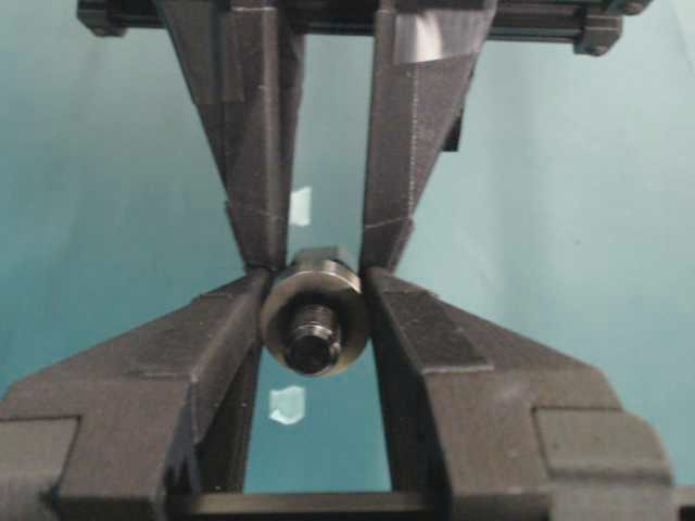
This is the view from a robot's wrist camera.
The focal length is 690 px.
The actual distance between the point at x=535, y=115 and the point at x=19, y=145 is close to 0.170 m.
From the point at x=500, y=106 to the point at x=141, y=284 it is 0.133 m.
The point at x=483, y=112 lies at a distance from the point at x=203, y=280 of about 0.111 m.
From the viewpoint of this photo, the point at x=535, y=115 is 0.237 m away.
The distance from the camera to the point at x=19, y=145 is 0.217 m.
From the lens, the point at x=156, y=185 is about 0.215 m away.
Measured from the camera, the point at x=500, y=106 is 0.237 m away.
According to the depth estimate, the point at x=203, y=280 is 0.203 m from the camera.
